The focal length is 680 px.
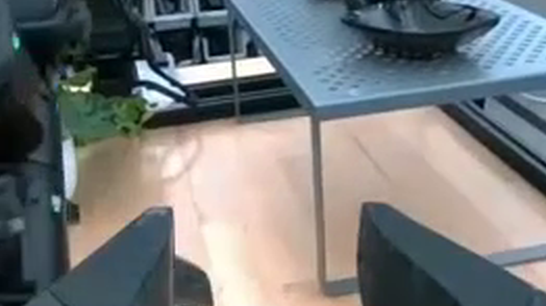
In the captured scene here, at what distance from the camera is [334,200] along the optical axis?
62.8 cm

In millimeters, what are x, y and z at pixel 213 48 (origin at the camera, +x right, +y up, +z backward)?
(-225, 384, -2462)

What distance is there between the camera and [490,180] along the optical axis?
0.651 metres

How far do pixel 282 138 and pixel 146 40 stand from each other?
191mm

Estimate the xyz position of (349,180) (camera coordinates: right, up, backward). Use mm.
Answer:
(70, -25, -657)

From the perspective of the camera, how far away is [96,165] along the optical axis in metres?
0.697

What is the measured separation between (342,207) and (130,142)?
0.263m

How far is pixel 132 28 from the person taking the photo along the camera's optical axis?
0.708 metres

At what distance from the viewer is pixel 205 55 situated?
243.5 centimetres

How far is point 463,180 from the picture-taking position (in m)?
0.652

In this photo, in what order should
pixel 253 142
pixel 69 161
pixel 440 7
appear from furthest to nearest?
pixel 253 142 > pixel 69 161 > pixel 440 7

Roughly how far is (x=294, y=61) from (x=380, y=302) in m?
0.430

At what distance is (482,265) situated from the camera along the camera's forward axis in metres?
0.085

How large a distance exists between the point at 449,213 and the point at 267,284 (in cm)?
18.0

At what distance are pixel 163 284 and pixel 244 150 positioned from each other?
634mm

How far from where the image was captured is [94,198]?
642 millimetres

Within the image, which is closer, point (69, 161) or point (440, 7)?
point (440, 7)

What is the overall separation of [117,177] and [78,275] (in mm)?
613

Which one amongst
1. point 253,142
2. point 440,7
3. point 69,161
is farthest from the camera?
point 253,142

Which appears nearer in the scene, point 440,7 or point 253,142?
point 440,7

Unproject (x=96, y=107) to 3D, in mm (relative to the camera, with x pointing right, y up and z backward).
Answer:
(-184, 48, -683)

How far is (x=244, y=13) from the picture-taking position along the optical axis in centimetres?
63.5
